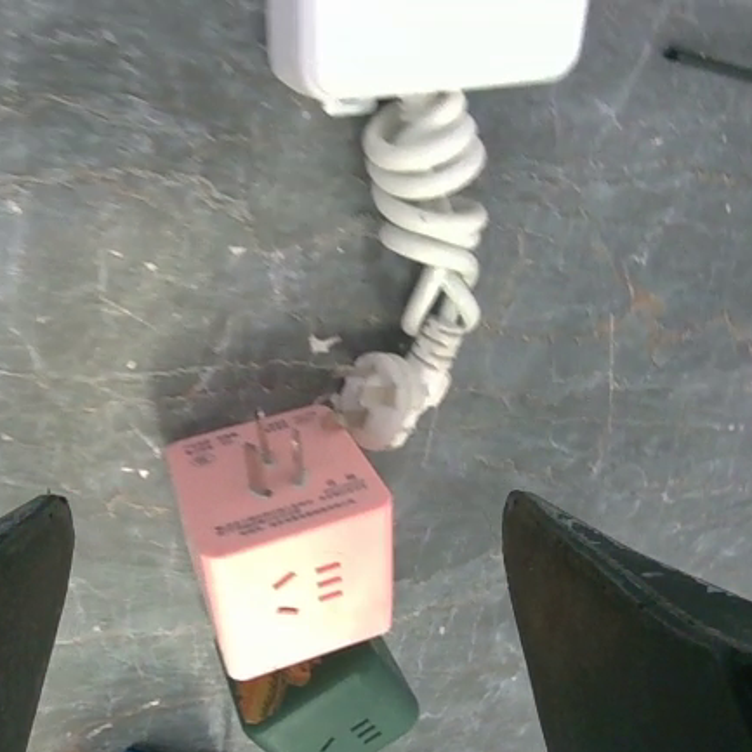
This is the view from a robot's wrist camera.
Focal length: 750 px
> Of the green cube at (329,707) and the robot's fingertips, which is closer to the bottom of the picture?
the green cube at (329,707)
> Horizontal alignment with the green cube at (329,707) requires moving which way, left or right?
right
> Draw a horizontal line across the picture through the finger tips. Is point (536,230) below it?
no
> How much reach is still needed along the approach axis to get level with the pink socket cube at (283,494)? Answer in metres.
0.05 metres
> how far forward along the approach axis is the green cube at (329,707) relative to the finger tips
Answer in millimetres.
12 millimetres
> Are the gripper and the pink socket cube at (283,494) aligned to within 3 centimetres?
no
